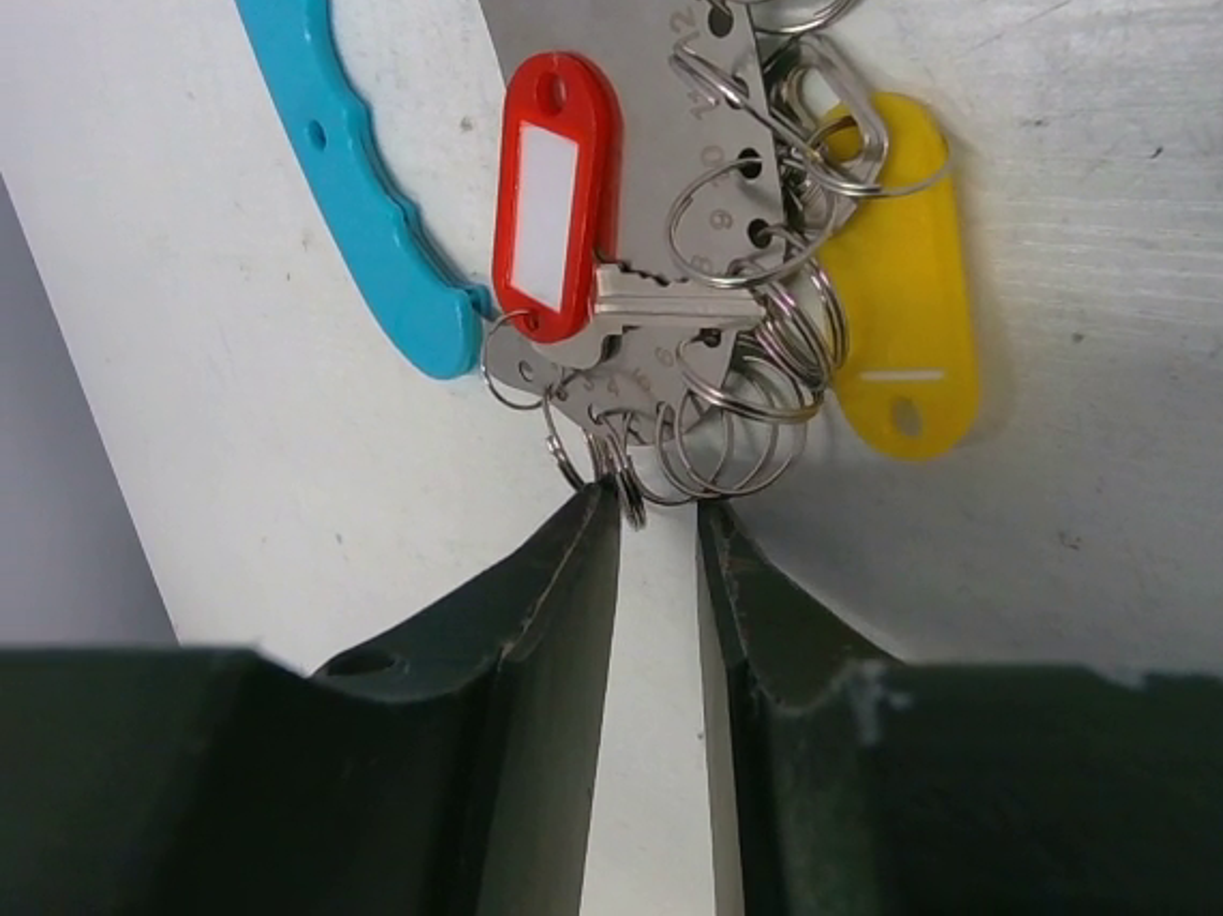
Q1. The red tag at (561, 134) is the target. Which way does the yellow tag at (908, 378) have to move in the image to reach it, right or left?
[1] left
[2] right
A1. [1]

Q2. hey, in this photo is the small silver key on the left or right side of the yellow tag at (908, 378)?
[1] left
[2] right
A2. [1]

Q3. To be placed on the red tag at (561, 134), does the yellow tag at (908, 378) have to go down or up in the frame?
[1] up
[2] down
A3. [1]

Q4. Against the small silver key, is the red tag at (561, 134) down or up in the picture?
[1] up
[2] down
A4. [1]

